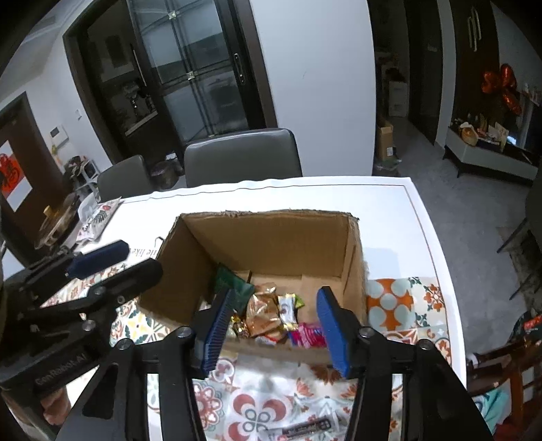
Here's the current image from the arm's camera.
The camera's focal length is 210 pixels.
Check whether the distance from the camera to the surface at [267, 108] exceeds 50 centimetres. Yes.
Say the depth of the surface at [368, 200]. About 44.2 centimetres.
Where along the depth axis is the surface at [253, 104], counting from the camera? About 118.1 centimetres.
Is the surface at [294, 95] in excess of 200 centimetres from the lens? No.
depth of the surface at [402, 121] About 246.5 centimetres.
is the surface at [285, 177] more distant from the lens than the surface at [236, 104] No.
Please estimate how far the surface at [402, 121] lies from the surface at [253, 104]. About 254.0 centimetres.
